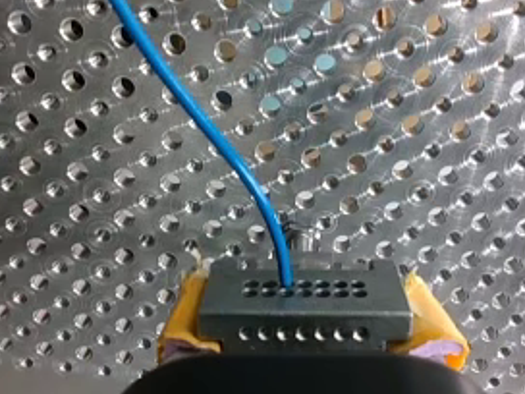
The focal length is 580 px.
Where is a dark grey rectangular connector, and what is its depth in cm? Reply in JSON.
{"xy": [342, 311], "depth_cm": 11.9}
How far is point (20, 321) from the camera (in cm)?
29.1
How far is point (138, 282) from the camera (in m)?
0.281
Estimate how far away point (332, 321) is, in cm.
11.9
